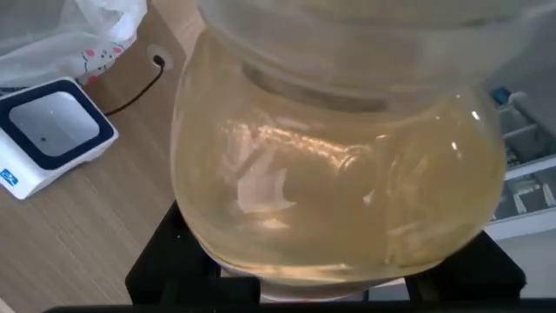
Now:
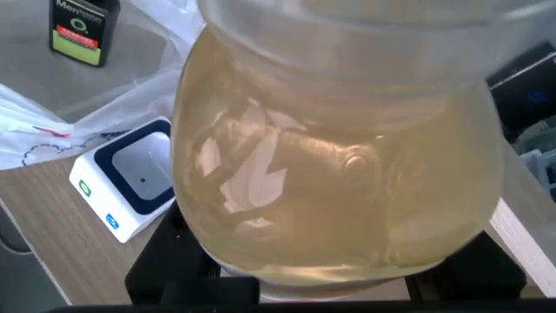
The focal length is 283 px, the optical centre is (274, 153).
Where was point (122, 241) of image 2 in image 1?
[21, 197]
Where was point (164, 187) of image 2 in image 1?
[71, 146]
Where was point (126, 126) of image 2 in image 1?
[23, 82]
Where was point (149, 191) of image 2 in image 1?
[54, 149]
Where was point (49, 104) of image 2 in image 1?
out of view
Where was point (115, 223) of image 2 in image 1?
[14, 179]
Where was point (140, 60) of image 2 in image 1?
[35, 13]
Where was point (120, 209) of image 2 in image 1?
[20, 165]
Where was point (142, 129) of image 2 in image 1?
[44, 88]
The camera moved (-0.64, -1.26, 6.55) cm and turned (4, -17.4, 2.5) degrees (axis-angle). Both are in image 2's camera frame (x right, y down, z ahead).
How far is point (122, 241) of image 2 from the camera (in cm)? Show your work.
Match in image 1: (21, 197)
Lens distortion: small
Corrected for the turn = (21, 197) rotated by (-4, 17.4, -2.5) degrees = (146, 215)
Disparity in y = 215 − 241 = -26 px
Pixels from centre = 215 − 153 = 62 px
Depth = (focal length × move down − pixels from centre × move ahead) / disparity = (283 × (-1.26) − 62 × 6.55) / (-26) = (-356.58 − 406.1) / (-26) = -762.68 / (-26) = 29.3 cm
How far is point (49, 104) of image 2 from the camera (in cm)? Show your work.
Match in image 1: out of view, so can't triangulate
Depth by eye ≈ 33.7 cm
